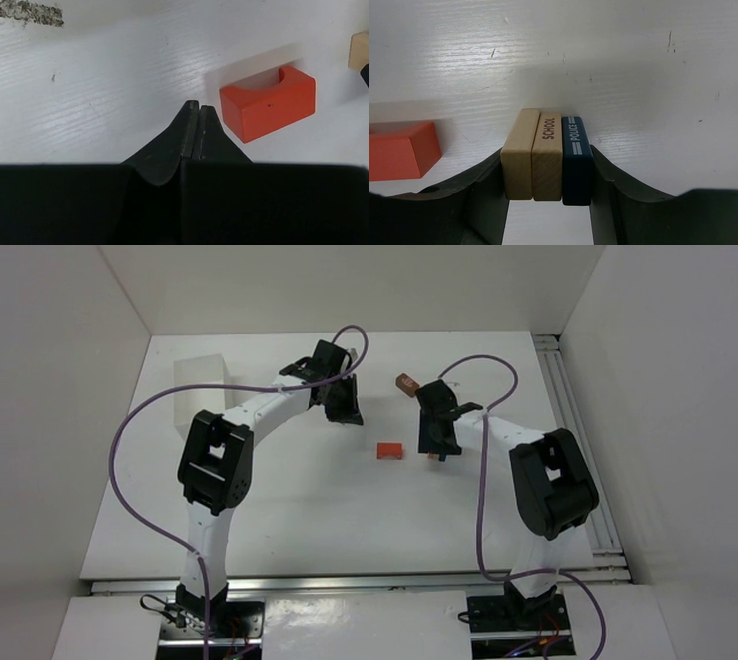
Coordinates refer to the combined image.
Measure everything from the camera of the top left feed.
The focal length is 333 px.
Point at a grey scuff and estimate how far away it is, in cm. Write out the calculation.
Location: (25, 12)
Opposite edges: (24, 24), (27, 0)
Size in the image = sqrt((27 - 24)^2 + (24 - 0)^2) = 24 px
True size: about 1.2 cm
Depth = focal length * true size / size in the image = 333 * 1.2 / 24 = 16.6 cm
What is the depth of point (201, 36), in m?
0.21
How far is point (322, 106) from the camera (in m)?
0.28
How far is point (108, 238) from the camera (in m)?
0.04
